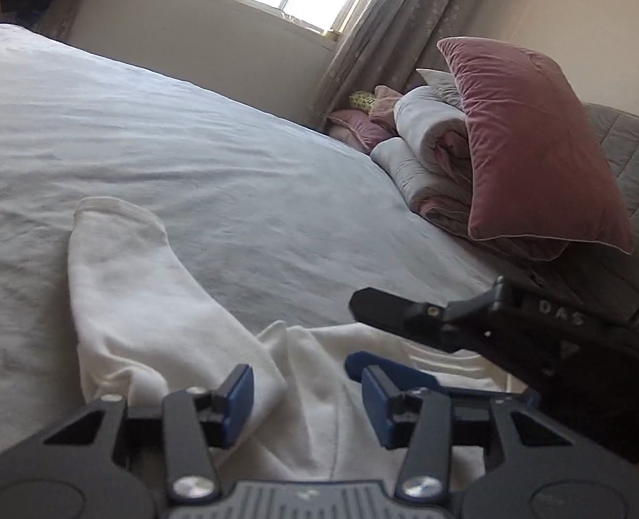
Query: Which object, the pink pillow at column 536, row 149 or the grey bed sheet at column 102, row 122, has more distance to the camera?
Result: the pink pillow
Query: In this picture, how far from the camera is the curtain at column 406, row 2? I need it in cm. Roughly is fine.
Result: approx. 193 centimetres
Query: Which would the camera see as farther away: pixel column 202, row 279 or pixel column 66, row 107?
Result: pixel column 66, row 107
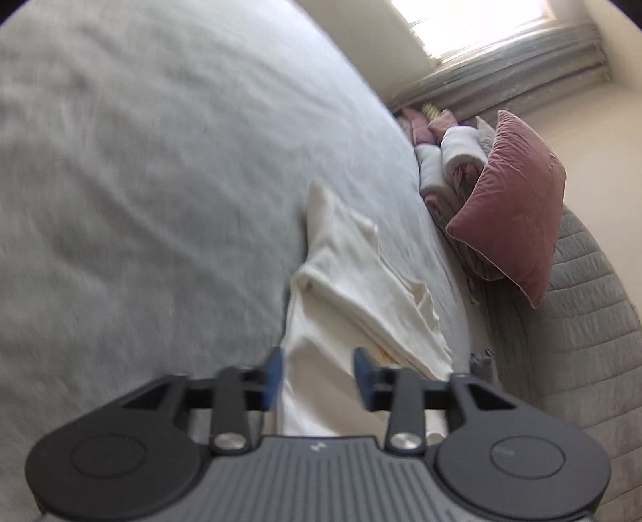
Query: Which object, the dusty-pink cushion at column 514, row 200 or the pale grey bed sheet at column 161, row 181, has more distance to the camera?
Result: the dusty-pink cushion
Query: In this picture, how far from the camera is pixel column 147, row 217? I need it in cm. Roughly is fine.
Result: approx. 14 centimetres
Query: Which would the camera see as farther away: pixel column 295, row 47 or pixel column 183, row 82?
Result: pixel column 295, row 47
